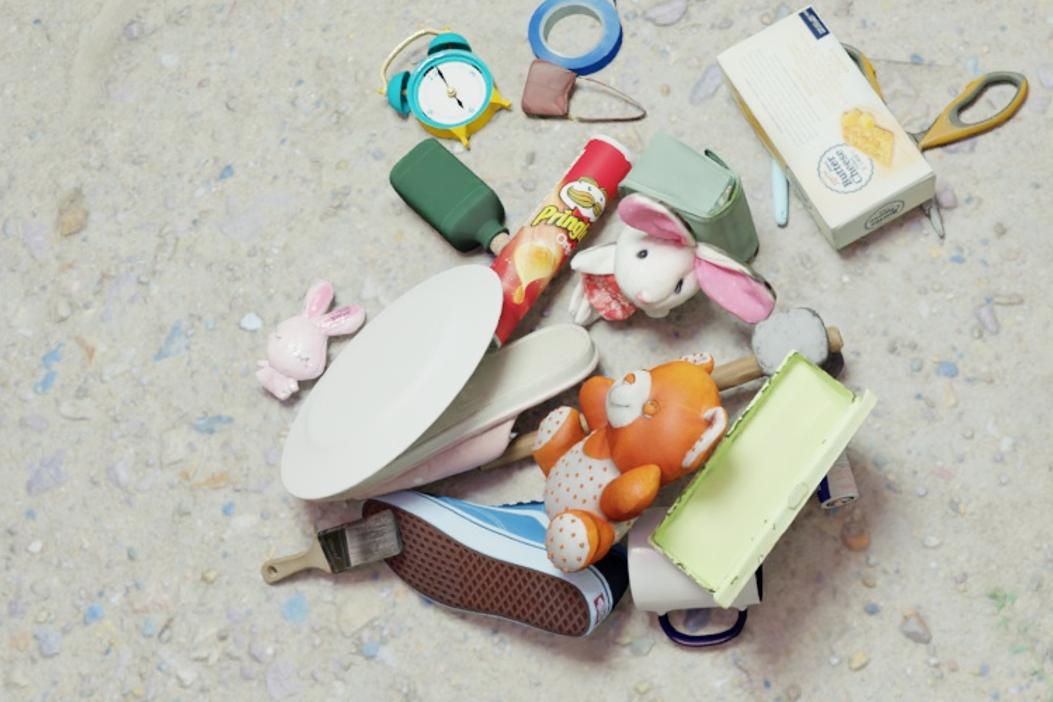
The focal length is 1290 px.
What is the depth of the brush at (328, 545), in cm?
106.8
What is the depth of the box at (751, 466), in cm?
96.0
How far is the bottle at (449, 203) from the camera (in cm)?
118.9
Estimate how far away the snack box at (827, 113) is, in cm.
115.8
